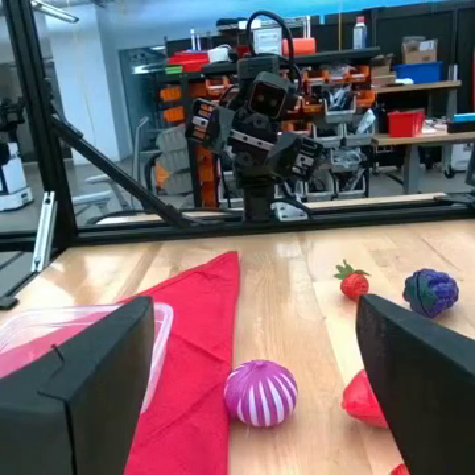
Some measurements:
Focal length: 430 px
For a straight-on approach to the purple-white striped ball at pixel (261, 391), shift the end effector 2.5 cm to the right and 15.7 cm down.
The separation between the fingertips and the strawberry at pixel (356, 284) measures 40.9 cm.
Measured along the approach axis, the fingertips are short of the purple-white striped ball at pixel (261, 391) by 15.7 cm.
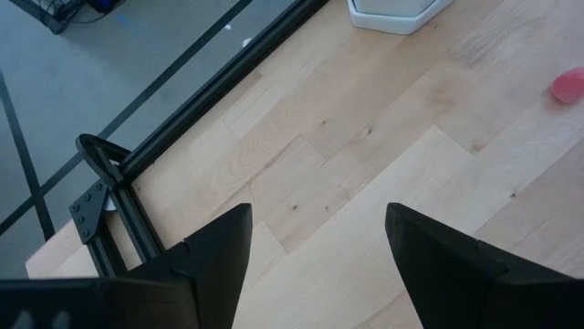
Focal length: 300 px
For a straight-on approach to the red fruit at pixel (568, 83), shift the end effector 22.6 cm to the right and 3.7 cm up.
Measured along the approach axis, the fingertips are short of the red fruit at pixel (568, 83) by 16.6 cm.
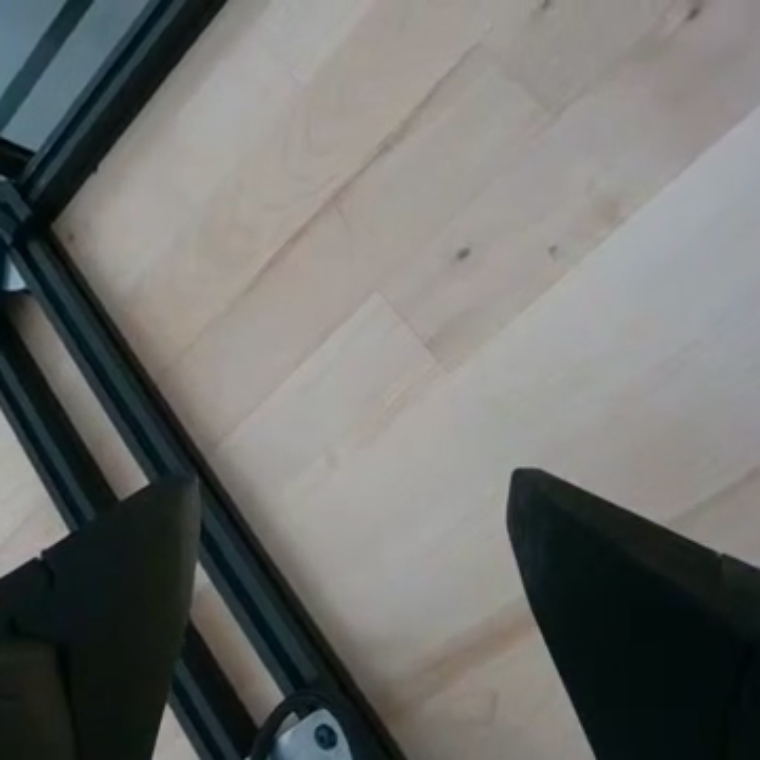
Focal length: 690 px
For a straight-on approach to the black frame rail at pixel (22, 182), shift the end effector 15.7 cm to the left and 3.4 cm up.
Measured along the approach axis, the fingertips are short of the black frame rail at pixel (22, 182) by 27.9 cm.
